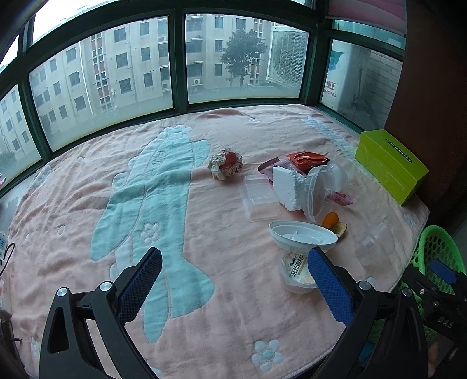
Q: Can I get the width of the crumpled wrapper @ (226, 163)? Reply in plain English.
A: Just about 65 mm.
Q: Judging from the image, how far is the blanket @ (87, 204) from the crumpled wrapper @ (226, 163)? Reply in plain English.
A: Roughly 303 mm.
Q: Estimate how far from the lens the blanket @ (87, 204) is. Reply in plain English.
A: 285 mm from the camera.
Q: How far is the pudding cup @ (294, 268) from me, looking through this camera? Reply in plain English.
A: 194 mm or so.
